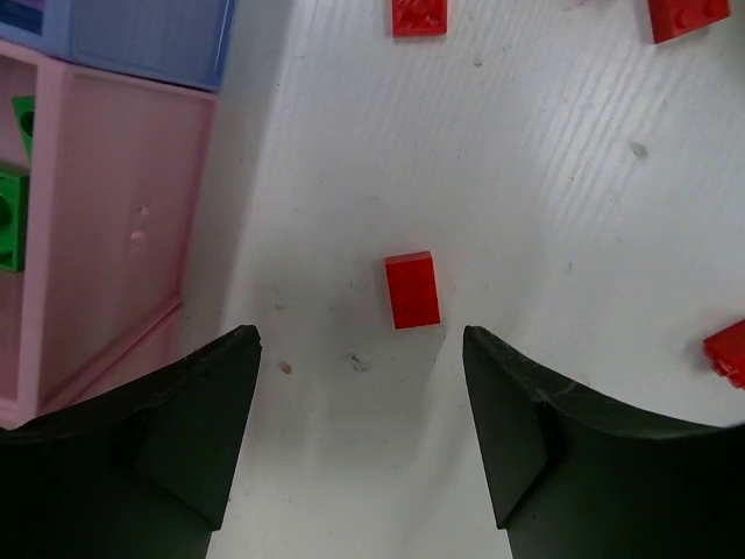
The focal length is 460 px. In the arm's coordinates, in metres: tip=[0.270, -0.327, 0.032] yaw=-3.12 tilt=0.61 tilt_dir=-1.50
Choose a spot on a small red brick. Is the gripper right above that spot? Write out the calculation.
Small red brick: pixel (413, 288)
Spot straight below the gripper: (361, 317)
Gap right in the image ≈ 0.018 m
Gap up in the image ≈ 0.014 m
Image right, in the arm's axes = (cos(yaw), sin(yaw)) = (cos(-3.12), sin(-3.12)) = (-1.000, -0.022)
Image up, in the arm's axes = (-sin(yaw), cos(yaw)) = (0.022, -1.000)
Move = gap right × image right + gap up × image up = 0.018 × (-1.000, -0.022) + 0.014 × (0.022, -1.000) = (-0.018, -0.014) m
New position = tip + move = (0.270, -0.327) + (-0.018, -0.014) = (0.252, -0.341) m
Length of the move = √((-0.018)² + (-0.014)²) = 0.023 m
Lined up (within 0.02 m)? 0.023 ≥ 0.02, so no
